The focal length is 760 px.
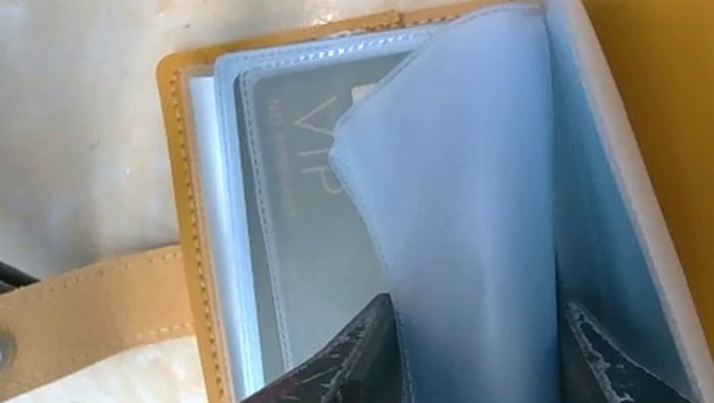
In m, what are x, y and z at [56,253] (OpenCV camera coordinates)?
(-0.071, 0.013, 0.199)

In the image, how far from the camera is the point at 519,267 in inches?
4.82

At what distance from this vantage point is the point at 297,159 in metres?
0.159

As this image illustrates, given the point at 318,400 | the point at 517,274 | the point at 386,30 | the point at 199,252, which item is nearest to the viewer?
the point at 318,400

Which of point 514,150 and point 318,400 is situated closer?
point 318,400

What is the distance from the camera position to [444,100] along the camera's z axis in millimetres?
125

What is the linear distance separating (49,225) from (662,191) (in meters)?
0.146

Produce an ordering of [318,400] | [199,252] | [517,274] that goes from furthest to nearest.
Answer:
[199,252], [517,274], [318,400]

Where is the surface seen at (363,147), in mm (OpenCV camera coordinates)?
(2, -9, 135)

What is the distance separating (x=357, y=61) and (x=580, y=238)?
0.055 meters

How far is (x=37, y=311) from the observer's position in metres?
0.171

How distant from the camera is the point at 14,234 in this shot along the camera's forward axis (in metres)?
0.204

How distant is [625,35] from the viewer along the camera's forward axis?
134 millimetres

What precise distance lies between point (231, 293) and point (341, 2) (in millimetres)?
67

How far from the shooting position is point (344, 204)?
0.512ft

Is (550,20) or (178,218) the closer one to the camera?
(550,20)

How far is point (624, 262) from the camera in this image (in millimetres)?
122

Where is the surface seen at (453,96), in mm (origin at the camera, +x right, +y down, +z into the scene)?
(16, -17, 124)

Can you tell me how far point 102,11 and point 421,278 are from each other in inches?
4.32

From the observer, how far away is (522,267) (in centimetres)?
12.2

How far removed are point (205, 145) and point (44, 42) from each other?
0.057 meters

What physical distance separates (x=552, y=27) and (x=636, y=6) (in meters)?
0.019
